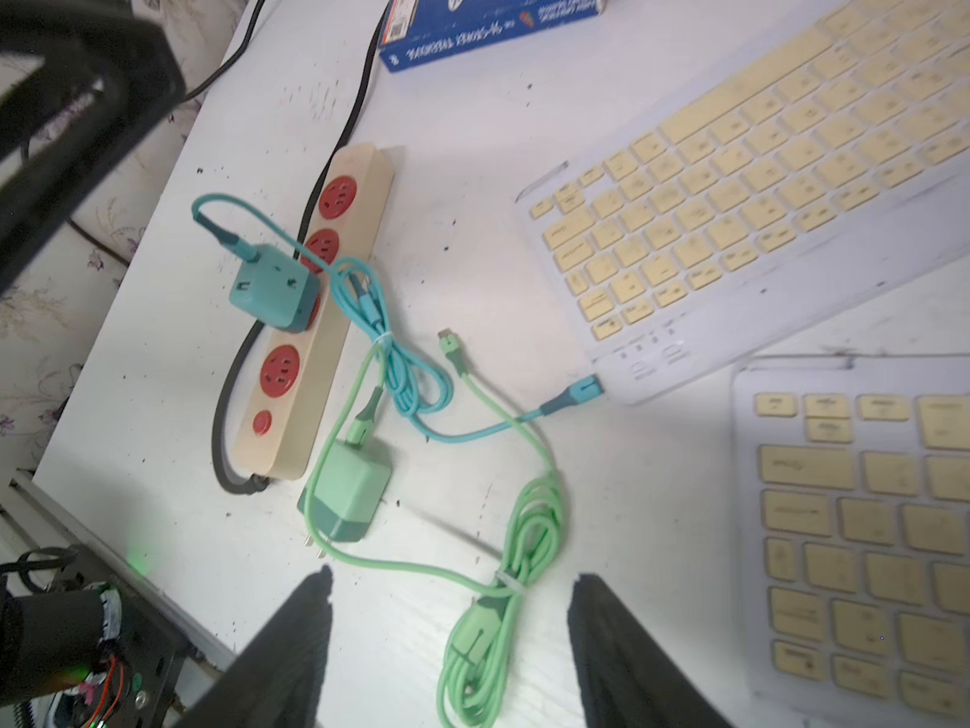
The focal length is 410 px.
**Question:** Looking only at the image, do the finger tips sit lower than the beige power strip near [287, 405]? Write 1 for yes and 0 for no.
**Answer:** 1

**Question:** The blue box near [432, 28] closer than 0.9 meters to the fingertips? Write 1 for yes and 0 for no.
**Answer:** 1

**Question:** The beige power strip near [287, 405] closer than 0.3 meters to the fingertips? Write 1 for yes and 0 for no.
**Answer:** 1

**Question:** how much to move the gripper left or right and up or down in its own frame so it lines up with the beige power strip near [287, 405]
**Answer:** left 0.108 meters, down 0.061 meters

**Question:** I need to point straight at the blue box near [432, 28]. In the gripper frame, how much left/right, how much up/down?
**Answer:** left 0.012 meters, up 0.170 meters

